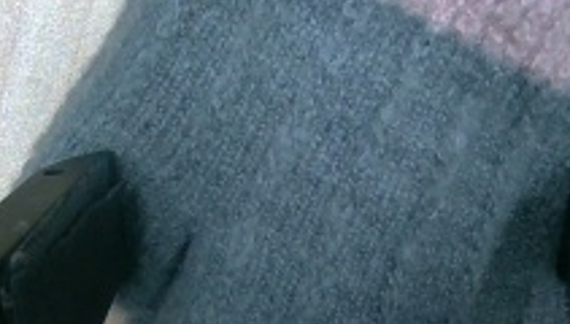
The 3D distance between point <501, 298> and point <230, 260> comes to 1.8 inches.
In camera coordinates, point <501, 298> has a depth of 3.9 inches.
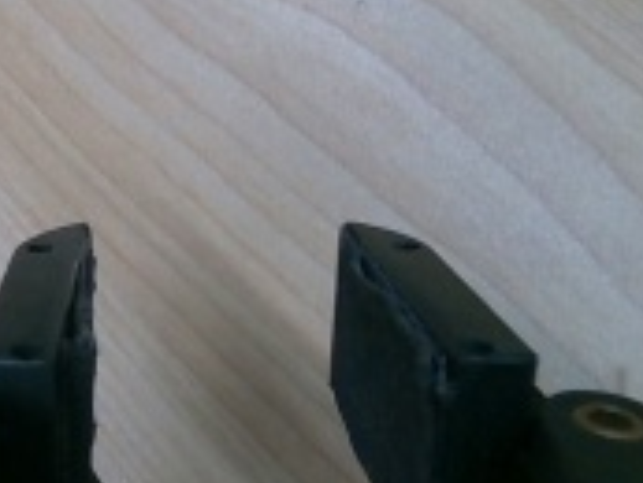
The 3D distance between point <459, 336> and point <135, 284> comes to 2.9 inches.
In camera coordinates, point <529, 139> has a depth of 5.8 inches.
